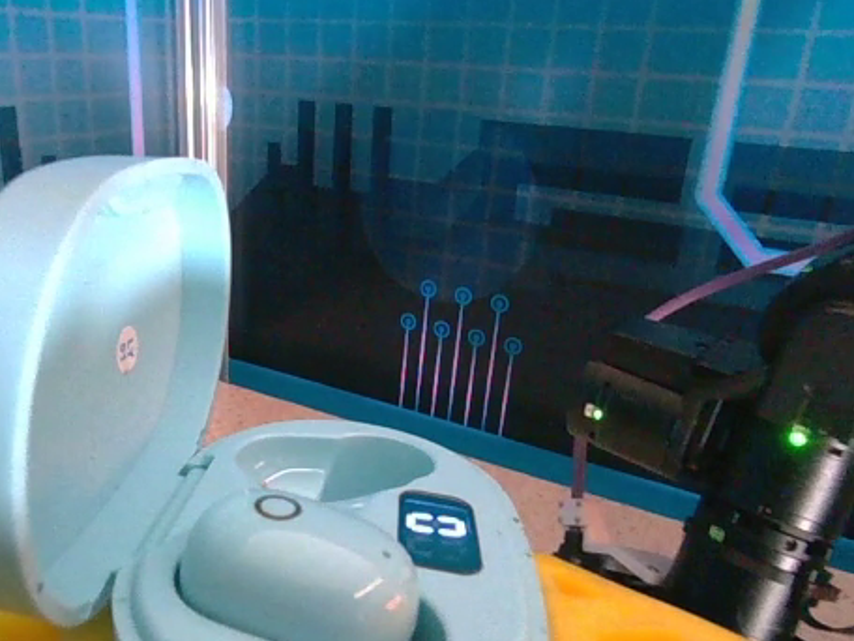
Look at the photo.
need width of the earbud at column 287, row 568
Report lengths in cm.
1.1 cm
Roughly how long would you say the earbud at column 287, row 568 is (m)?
0.020 m
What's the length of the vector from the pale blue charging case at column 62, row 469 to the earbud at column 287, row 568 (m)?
0.025 m
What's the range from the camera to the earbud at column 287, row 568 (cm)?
5.7 cm
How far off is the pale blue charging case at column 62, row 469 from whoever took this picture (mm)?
68 mm
